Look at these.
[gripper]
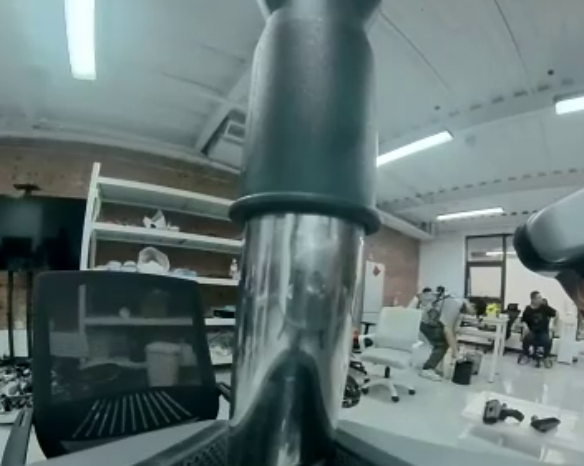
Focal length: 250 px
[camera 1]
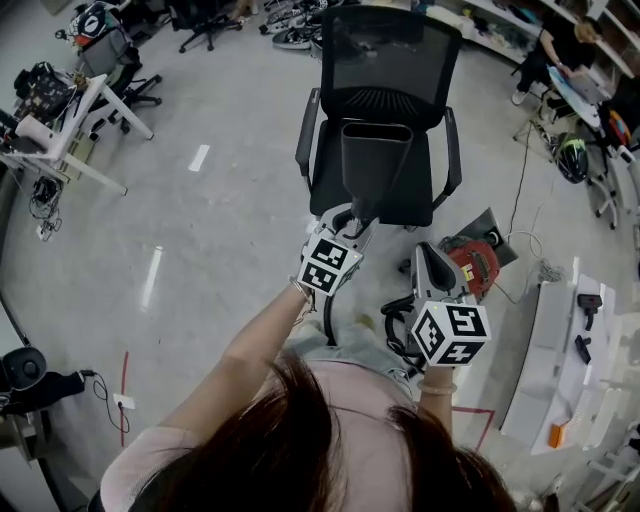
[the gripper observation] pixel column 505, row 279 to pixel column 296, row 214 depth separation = 16.8 feet
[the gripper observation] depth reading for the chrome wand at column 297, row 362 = 0.2 feet
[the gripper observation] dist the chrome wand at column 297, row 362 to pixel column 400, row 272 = 21.9 feet
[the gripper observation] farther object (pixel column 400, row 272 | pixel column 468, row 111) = Pixel column 400, row 272
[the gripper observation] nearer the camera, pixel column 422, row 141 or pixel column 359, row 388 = Pixel column 359, row 388
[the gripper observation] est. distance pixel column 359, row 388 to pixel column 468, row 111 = 10.7 feet
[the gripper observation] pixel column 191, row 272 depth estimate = 8.2 feet
